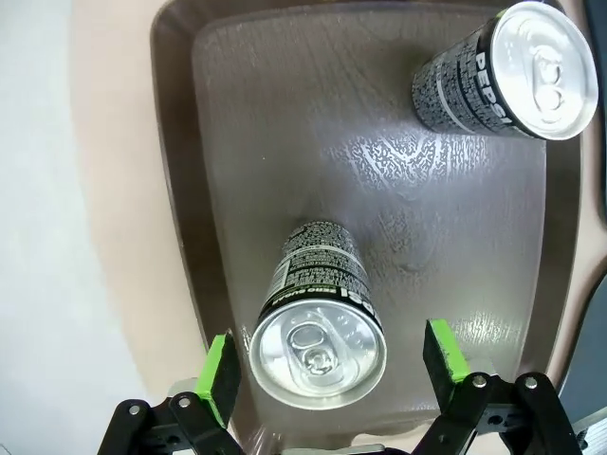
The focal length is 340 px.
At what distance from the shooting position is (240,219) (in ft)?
0.76

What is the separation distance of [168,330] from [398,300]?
187mm

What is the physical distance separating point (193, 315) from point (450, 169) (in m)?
0.22

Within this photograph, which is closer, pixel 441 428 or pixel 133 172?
pixel 441 428

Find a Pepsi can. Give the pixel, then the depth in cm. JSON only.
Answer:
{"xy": [321, 283], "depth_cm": 12.9}

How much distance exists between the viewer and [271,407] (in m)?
0.28

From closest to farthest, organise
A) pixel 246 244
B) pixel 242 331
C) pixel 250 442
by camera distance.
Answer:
pixel 246 244 → pixel 242 331 → pixel 250 442

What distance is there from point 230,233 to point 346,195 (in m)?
0.08

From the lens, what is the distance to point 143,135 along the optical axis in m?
0.22

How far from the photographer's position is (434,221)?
226 mm

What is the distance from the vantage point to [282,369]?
4.88 inches

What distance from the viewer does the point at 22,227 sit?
244 millimetres

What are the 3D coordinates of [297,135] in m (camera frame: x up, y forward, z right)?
(0.062, 0.213, -0.004)

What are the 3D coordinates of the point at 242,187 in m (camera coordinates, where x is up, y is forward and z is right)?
(0.030, 0.224, -0.040)

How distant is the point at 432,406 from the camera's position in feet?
0.91

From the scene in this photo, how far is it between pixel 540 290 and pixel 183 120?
30.2 centimetres

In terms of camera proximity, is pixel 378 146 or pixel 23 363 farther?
pixel 23 363

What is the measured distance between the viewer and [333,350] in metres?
0.12
